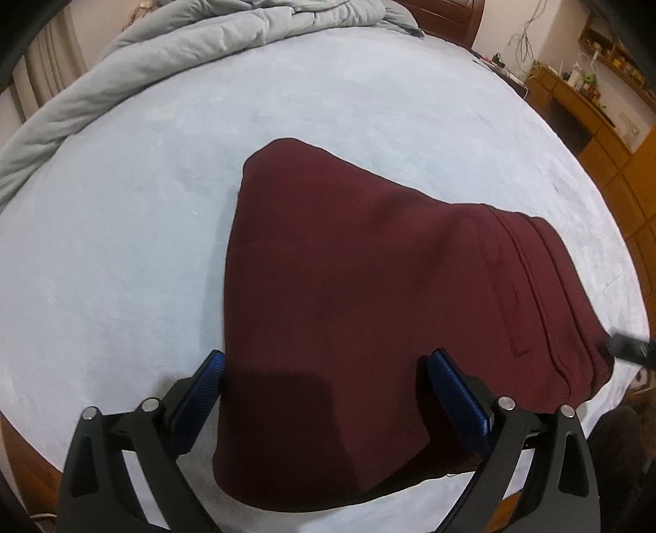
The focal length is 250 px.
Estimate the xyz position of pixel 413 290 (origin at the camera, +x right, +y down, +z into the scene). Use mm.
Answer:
(48, 5, 134)

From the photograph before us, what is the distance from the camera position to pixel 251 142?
0.783 feet

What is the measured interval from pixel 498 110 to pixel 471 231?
2.003 ft

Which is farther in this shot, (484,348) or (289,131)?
(289,131)

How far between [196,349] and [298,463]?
0.101 meters

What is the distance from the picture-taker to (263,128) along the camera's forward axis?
0.829ft

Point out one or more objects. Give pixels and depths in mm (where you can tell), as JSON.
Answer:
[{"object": "grey duvet", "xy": [164, 49]}, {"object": "pale blue bed", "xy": [123, 246], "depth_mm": 171}]

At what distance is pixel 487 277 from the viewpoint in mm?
144

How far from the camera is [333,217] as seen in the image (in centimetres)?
15.4

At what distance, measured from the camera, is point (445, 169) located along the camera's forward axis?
26.6 cm

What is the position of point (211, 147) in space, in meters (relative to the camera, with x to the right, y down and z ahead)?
(-0.125, -0.149, 0.230)

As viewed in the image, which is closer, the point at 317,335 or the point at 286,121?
the point at 317,335

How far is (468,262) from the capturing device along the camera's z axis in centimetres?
14.8

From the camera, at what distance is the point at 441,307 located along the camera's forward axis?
131 mm

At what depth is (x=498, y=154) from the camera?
1.049 ft

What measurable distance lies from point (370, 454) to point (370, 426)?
0.015 m

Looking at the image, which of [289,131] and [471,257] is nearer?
[471,257]

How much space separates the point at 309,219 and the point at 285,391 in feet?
0.327
